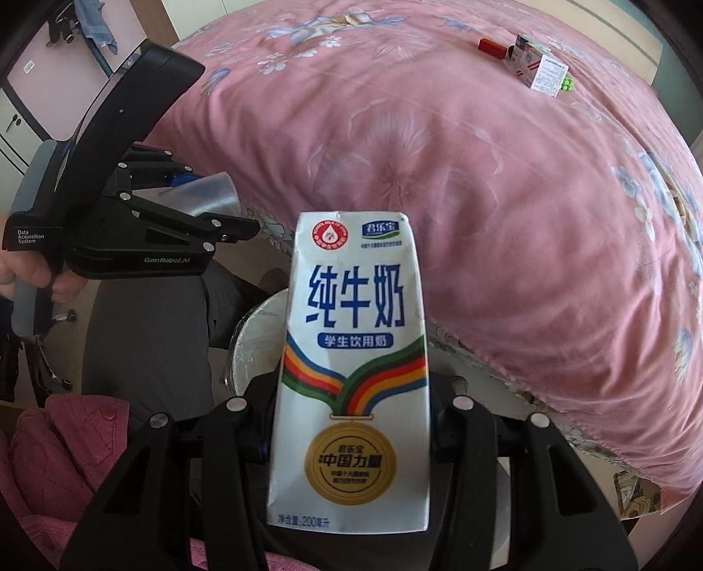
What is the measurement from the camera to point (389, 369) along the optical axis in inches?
3.17

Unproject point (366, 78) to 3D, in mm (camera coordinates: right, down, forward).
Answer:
(16, -189, 189)

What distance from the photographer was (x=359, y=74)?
0.629ft

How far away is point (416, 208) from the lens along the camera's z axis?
18.9 centimetres

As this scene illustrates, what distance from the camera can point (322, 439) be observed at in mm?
71

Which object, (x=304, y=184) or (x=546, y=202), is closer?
(x=546, y=202)

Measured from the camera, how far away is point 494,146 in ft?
0.51

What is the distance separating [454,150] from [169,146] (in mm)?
436

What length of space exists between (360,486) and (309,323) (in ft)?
0.18

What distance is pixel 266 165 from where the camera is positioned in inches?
9.48

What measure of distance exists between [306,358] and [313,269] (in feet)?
0.11

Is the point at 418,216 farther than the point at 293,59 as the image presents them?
No

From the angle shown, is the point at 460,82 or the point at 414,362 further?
the point at 460,82

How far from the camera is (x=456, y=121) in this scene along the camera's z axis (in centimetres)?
16.3

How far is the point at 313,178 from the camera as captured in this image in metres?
0.22

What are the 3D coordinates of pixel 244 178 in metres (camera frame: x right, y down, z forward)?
(-0.119, -0.125, 0.276)

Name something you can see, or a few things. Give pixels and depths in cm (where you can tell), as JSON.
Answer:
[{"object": "small white box", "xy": [538, 69]}, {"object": "white milk carton", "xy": [353, 368], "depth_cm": 8.1}]

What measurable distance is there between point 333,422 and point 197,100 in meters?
0.38
